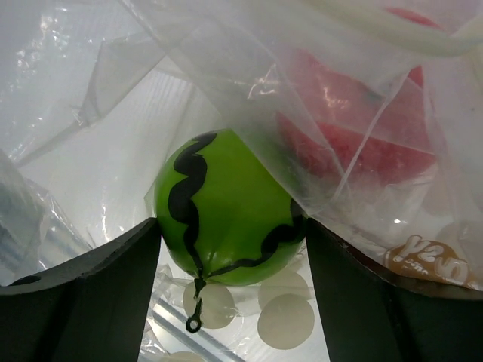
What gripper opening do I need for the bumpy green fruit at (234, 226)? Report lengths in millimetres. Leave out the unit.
72
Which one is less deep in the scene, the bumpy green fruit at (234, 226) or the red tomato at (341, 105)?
bumpy green fruit
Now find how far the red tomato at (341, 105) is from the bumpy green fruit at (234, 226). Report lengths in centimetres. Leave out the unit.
9.9
